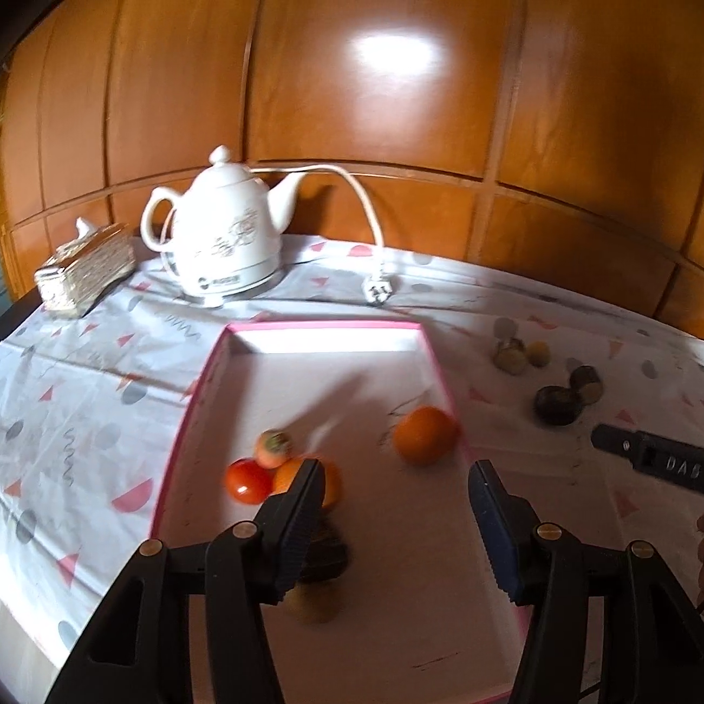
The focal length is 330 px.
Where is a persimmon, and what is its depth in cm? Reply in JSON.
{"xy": [272, 447], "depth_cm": 16.9}
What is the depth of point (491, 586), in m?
0.157
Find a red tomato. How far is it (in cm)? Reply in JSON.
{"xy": [248, 482], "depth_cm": 16.8}
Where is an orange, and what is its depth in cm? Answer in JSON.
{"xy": [425, 436], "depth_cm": 20.5}
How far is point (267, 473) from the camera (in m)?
0.175
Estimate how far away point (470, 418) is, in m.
0.269
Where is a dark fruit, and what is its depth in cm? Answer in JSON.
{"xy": [325, 558], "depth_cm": 14.0}
